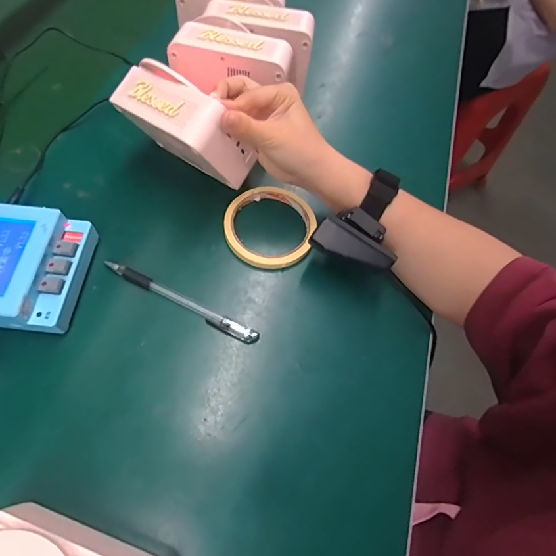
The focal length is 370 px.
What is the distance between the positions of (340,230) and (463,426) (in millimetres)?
291

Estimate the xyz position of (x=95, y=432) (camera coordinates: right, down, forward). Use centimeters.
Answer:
(-21.2, 17.6, 43.0)

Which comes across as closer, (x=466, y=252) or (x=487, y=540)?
(x=487, y=540)

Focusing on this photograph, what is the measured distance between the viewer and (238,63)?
0.352 meters

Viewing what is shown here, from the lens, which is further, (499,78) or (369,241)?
(499,78)

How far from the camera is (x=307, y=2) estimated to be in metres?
0.790

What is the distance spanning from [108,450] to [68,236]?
0.265 meters

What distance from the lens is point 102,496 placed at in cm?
42.4

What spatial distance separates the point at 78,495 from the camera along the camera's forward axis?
1.332 feet

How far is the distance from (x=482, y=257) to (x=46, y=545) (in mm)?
375

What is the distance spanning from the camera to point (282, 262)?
14.11 inches

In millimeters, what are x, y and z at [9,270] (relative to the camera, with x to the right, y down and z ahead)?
(-222, -7, 291)

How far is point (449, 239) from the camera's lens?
1.116 feet

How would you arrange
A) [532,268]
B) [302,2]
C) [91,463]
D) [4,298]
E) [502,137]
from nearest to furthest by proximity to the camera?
[4,298] < [532,268] < [91,463] < [302,2] < [502,137]

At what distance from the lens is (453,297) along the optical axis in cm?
34.2

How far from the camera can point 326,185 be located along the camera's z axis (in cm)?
33.1

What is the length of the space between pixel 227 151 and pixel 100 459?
0.375 metres

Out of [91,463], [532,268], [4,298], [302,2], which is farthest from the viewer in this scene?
[302,2]

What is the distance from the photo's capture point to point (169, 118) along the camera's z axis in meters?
0.291

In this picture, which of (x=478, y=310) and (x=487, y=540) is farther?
(x=478, y=310)

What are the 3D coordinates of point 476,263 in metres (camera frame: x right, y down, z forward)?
(0.170, -0.015, 0.333)

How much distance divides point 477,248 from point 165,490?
44.5 cm

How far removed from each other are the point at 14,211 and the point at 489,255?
0.419 metres
